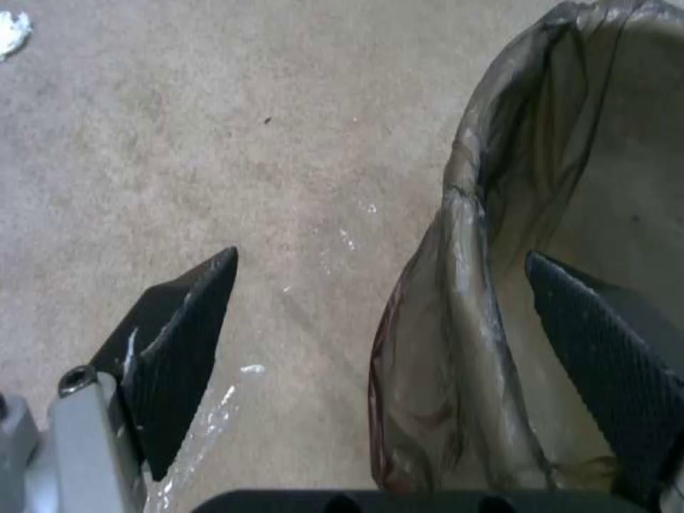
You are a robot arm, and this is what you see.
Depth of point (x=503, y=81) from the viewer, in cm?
around 18.2 centimeters
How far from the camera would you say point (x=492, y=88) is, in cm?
around 18.1 centimeters
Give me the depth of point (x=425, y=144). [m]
around 0.461 meters
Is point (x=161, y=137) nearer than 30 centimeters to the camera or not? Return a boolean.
false
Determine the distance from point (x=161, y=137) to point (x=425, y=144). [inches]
around 13.0 inches
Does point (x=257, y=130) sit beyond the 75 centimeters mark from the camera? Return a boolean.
false
